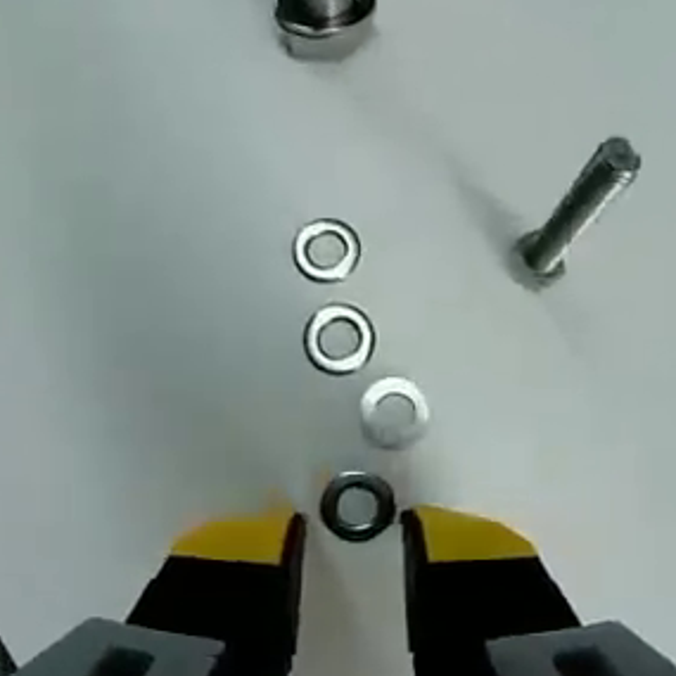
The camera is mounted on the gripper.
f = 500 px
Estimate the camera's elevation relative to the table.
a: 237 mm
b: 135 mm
b
